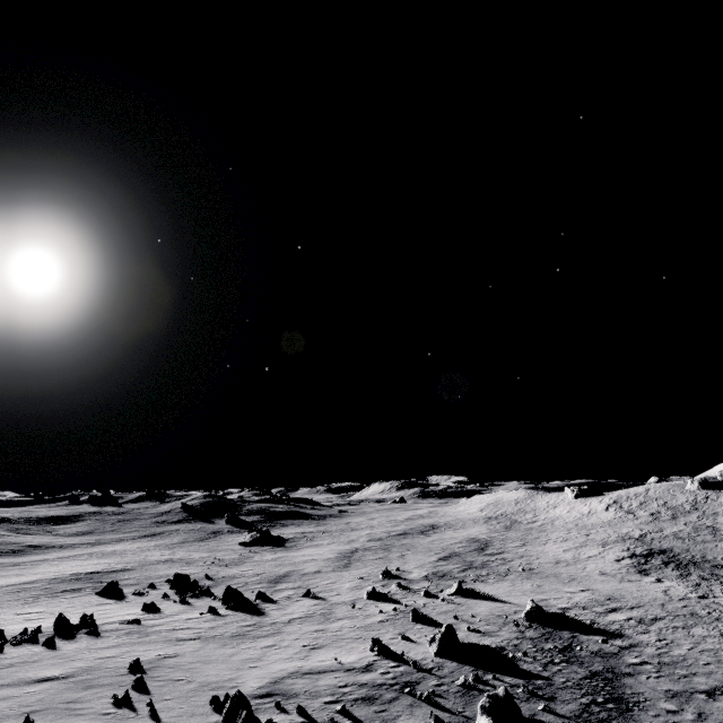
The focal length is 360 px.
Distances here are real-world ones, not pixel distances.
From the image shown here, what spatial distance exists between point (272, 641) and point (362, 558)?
29.5 meters

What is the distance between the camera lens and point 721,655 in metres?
16.9

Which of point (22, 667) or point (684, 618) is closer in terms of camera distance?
point (22, 667)

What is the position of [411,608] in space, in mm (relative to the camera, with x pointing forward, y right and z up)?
(24938, 3468, -17028)

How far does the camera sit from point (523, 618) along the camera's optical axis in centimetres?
2183

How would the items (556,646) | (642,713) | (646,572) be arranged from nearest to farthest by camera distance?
(642,713) < (556,646) < (646,572)

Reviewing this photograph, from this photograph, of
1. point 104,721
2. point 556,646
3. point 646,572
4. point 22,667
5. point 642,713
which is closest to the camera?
point 104,721

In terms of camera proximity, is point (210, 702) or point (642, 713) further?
point (642, 713)

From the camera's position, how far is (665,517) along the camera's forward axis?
54594 mm

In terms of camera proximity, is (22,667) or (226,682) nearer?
(226,682)

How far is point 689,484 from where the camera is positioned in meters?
64.2

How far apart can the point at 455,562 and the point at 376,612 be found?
20.1 meters

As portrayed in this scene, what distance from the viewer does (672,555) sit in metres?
38.3

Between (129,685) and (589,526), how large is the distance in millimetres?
63419

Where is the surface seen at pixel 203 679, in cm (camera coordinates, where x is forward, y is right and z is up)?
(1385, -604, -1219)

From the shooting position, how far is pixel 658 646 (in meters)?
18.0

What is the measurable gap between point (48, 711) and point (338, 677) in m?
9.59

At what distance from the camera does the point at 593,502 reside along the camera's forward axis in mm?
71625

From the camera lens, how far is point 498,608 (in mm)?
24375

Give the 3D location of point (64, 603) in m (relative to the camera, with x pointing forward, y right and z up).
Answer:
(29.02, -23.80, -19.45)

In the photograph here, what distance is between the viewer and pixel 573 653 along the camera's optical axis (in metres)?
17.4

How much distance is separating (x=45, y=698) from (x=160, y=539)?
75095mm

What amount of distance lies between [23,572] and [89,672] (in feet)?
145
